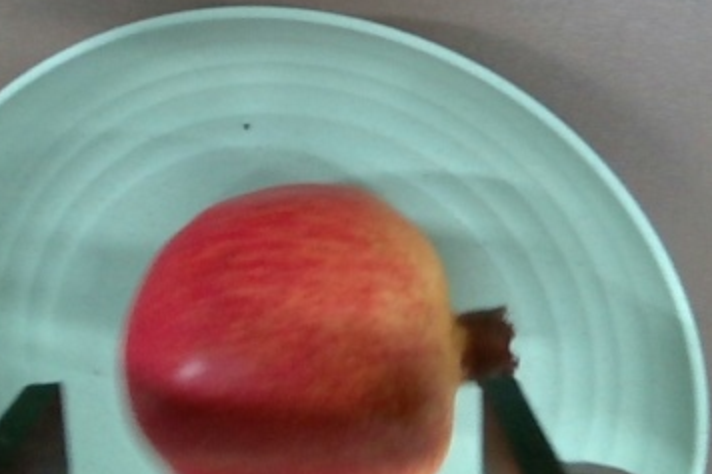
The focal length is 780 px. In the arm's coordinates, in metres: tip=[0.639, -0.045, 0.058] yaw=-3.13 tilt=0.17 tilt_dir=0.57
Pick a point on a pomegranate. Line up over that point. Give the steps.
Pomegranate: pixel (293, 349)
Going straight down, the gripper lands at: (276, 422)
Error right in the image ~ 0.005 m
Error up in the image ~ 0.021 m
Image right, in the arm's axes = (cos(yaw), sin(yaw)) = (cos(-3.13), sin(-3.13)) = (-1.000, -0.012)
Image up, in the arm's axes = (-sin(yaw), cos(yaw)) = (0.012, -1.000)
Move = error right * image right + error up * image up = 0.005 * (-1.000, -0.012) + 0.021 * (0.012, -1.000) = (-0.005, -0.021) m
Goal = tip + move = (0.639, -0.045) + (-0.005, -0.021) = (0.634, -0.066) m
Length of the move = sqrt((-0.005)**2 + (-0.021)**2) = 0.022 m
Already lined up (within 0.02 m)? 0.022 >= 0.02, so no
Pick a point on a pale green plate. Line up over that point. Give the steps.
Pale green plate: pixel (43, 179)
Going straight down, the gripper lands at: (276, 422)
Error right in the image ~ -0.077 m
Error up in the image ~ 0.038 m
Image right, in the arm's axes = (cos(yaw), sin(yaw)) = (cos(-3.13), sin(-3.13)) = (-1.000, -0.012)
Image up, in the arm's axes = (-sin(yaw), cos(yaw)) = (0.012, -1.000)
Move = error right * image right + error up * image up = -0.077 * (-1.000, -0.012) + 0.038 * (0.012, -1.000) = (0.077, -0.037) m
Goal = tip + move = (0.639, -0.045) + (0.077, -0.037) = (0.716, -0.082) m
Length of the move = sqrt(0.077**2 + (-0.037)**2) = 0.085 m
Already lined up (within 0.02 m)? 0.085 >= 0.02, so no
